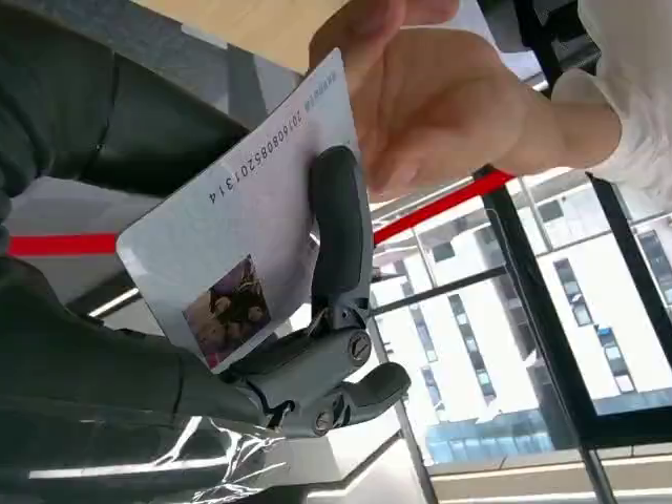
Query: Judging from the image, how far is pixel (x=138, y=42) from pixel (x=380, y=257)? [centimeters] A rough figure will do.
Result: 287 centimeters
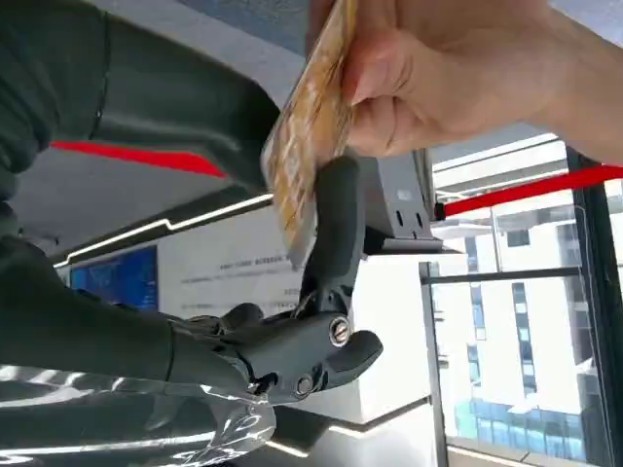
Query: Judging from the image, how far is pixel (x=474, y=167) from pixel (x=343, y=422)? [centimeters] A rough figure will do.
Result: 236 centimeters
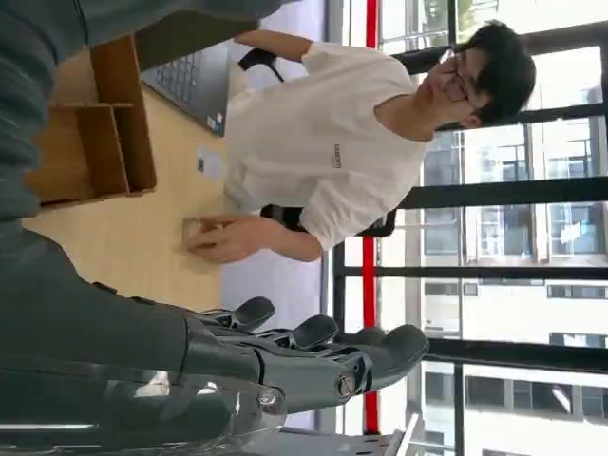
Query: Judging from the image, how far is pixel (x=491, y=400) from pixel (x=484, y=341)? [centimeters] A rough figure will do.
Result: 54 centimeters
